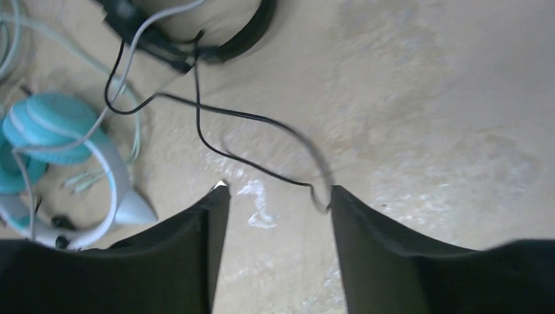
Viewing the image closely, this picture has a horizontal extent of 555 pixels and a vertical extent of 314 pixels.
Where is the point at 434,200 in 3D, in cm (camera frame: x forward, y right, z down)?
(29.6, 15.9, 4.1)

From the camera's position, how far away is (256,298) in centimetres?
34.8

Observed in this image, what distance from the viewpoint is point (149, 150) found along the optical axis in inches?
13.78

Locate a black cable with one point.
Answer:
[197, 99]

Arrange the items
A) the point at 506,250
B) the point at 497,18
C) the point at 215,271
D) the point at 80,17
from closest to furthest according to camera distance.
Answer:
the point at 506,250 → the point at 215,271 → the point at 497,18 → the point at 80,17

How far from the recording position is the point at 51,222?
38.8 cm

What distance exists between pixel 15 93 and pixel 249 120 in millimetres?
328

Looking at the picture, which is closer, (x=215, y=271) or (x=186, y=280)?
(x=186, y=280)

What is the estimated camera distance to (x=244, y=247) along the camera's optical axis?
34.2 cm

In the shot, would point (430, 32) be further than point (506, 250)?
Yes

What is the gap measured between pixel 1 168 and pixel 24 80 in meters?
0.125

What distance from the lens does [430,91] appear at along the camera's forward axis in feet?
0.932

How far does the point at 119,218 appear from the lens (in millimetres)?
339

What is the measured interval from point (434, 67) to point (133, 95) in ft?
1.113

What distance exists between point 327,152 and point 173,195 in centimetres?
19.6

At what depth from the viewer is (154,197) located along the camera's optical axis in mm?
357

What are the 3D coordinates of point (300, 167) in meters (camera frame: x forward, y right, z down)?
(0.318, 0.020, 0.006)

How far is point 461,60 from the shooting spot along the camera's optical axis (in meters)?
0.276
